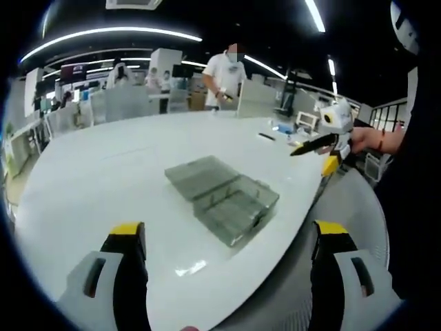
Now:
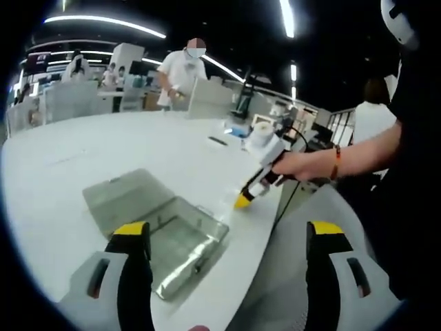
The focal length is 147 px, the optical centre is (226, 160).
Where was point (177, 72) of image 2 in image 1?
[222, 74]
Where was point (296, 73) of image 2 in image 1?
[334, 68]
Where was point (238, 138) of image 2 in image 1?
[285, 134]
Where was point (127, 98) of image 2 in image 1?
[173, 99]
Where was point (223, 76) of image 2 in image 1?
[265, 74]
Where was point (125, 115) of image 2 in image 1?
[178, 115]
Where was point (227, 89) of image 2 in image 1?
[270, 89]
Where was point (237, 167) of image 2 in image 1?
[284, 158]
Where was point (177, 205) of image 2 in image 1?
[241, 180]
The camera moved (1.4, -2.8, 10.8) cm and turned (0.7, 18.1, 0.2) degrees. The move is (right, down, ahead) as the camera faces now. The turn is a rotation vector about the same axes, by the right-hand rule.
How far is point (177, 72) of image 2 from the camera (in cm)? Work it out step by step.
Same point in image 1: (222, 74)
Lens distortion: too large to triangulate
Estimated depth ≈ 127.6 cm
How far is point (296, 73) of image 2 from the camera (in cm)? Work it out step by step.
Same point in image 1: (334, 68)
Lens distortion: too large to triangulate
Estimated depth ≈ 357.0 cm
